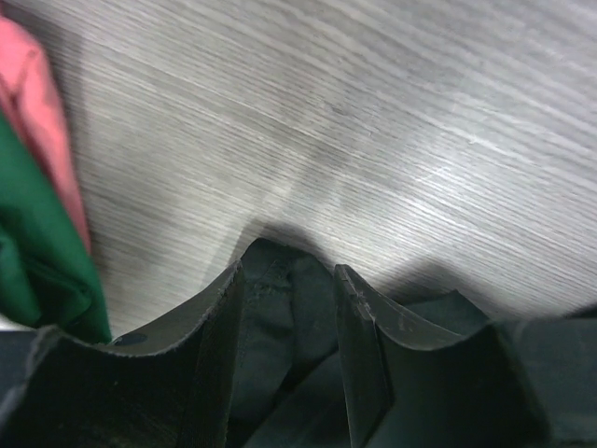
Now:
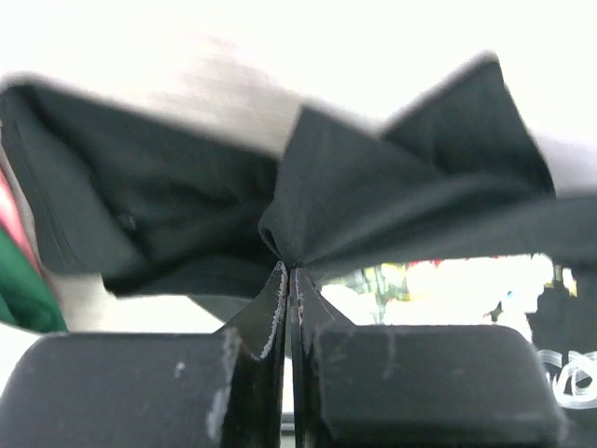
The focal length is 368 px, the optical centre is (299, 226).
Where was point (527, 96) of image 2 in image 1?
out of view
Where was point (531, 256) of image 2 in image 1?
out of view
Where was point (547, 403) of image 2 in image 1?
on the gripper
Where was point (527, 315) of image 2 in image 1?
out of view
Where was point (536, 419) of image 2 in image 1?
on the gripper
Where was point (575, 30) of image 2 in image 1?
out of view
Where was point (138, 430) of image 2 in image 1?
on the gripper
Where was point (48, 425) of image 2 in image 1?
on the gripper
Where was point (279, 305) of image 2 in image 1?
on the gripper
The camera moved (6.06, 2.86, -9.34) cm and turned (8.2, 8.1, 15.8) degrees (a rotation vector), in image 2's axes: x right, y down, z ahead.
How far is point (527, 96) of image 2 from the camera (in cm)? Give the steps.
Same point in image 1: out of view, so can't triangulate
Estimated depth: about 27.2 cm
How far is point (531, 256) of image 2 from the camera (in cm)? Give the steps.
Same point in image 1: out of view, so can't triangulate
Estimated depth: about 28.3 cm
